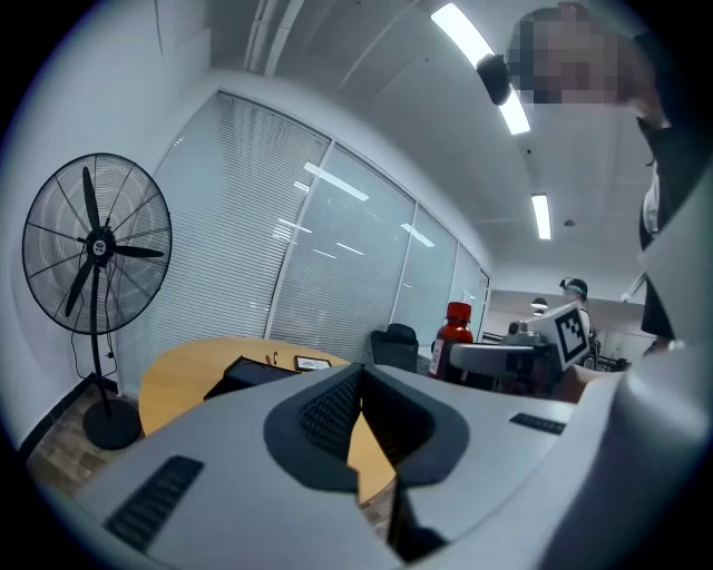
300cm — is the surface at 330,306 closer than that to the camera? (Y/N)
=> Y
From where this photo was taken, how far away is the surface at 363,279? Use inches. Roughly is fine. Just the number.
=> 58
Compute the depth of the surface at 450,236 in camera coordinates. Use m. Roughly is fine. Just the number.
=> 2.24
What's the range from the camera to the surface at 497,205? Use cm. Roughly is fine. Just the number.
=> 226
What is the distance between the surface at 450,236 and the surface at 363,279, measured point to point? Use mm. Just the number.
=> 1657
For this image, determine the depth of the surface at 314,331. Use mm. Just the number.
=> 1258
